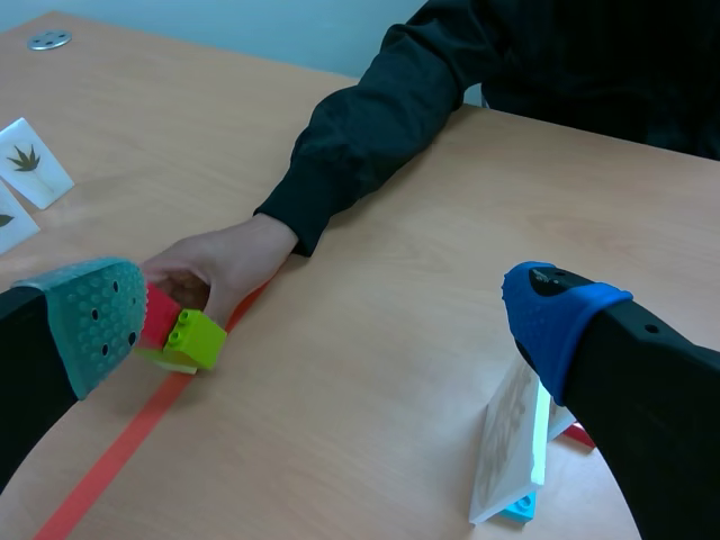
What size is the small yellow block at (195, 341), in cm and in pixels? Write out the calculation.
True span ≈ 4.2 cm
Edges: (184, 365), (207, 317)
Span in pixels = √((207 − 184)² + (365 − 317)²) = 53 px
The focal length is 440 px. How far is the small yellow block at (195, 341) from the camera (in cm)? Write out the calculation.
Distance = focal length × true span ÷ span in pixels = 440 × 4.2 ÷ 53 = 34.9 cm
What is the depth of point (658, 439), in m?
0.07
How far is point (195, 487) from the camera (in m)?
0.32
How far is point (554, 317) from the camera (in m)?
0.10
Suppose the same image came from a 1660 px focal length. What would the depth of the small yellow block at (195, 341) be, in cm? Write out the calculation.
Distance = focal length × true span ÷ span in pixels = 1660 × 4.2 ÷ 53 = 131.5 cm
